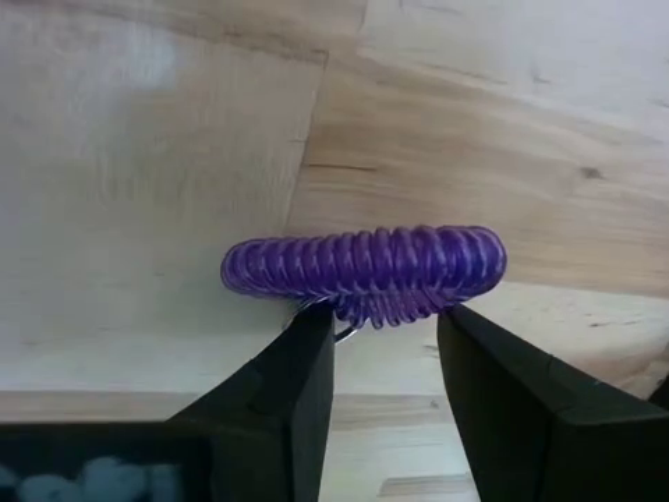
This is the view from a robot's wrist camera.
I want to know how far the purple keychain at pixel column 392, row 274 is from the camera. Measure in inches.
I'd say 3.6 inches.
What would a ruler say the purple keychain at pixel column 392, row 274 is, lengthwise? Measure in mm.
It measures roughly 59 millimeters.
